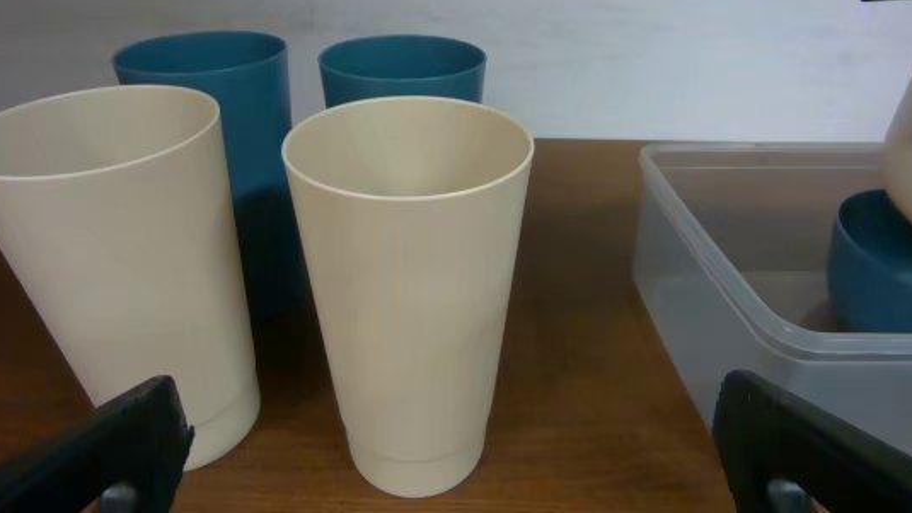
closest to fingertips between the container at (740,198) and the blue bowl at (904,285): blue bowl
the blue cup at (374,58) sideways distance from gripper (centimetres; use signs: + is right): -4.9
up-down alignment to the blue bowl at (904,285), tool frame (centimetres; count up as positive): -9.0
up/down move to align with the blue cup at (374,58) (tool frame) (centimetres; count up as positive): +0.7
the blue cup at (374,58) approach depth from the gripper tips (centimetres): 26.1
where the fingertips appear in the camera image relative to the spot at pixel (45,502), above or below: above
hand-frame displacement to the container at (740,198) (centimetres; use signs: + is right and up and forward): (+19.8, -9.2, +27.9)
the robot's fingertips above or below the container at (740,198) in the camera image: below
